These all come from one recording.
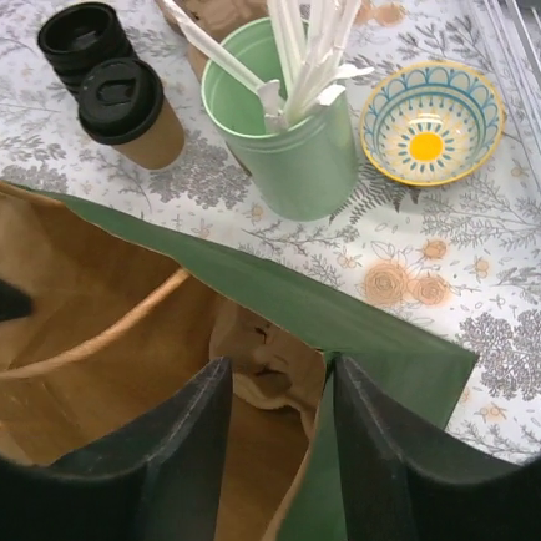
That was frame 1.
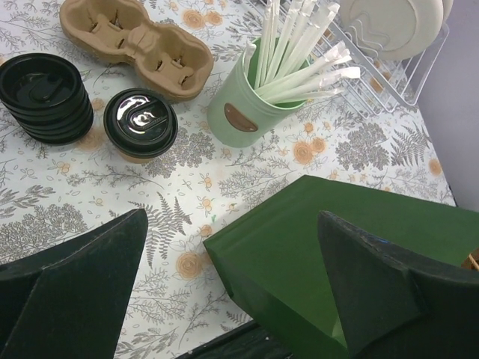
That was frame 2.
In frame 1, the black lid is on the left.
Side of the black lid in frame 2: left.
